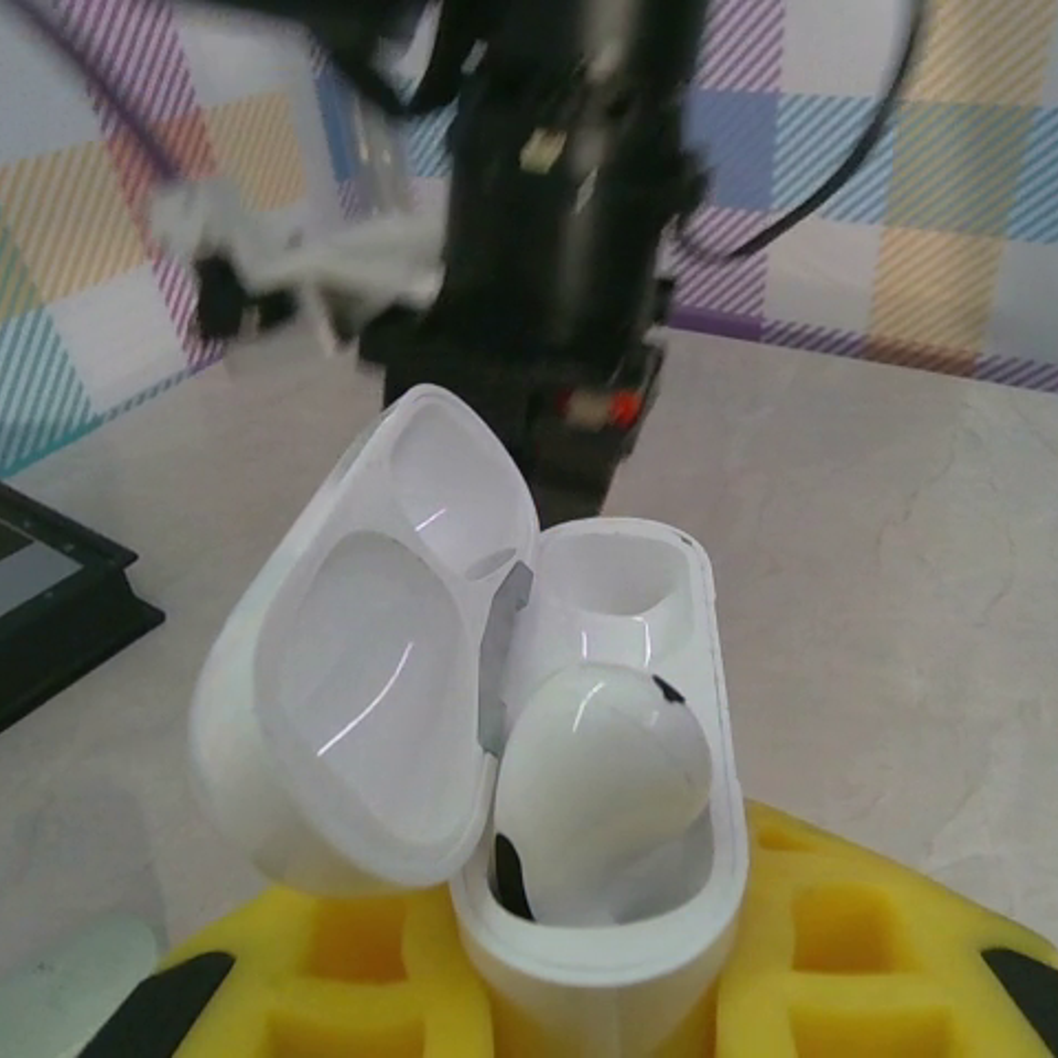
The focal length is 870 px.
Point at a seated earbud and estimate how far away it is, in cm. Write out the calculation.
Location: (607, 761)
Edge pixels: (498, 781), (700, 814)
Size in pixels = sqrt((700 - 498)^2 + (814 - 781)^2) = 205 px
Physical size: about 1.4 cm
Distance from the camera = focal length * physical size / size in pixels = 870 * 1.4 / 205 = 5.9 cm
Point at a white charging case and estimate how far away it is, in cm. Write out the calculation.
Location: (373, 666)
Edge pixels: (259, 576), (745, 866)
Size in pixels = sqrt((745 - 259)^2 + (866 - 576)^2) = 566 px
Physical size: about 3.9 cm
Distance from the camera = focal length * physical size / size in pixels = 870 * 3.9 / 566 = 6.0 cm
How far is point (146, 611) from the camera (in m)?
0.435
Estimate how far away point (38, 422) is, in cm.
60.1
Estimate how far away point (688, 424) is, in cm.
57.6
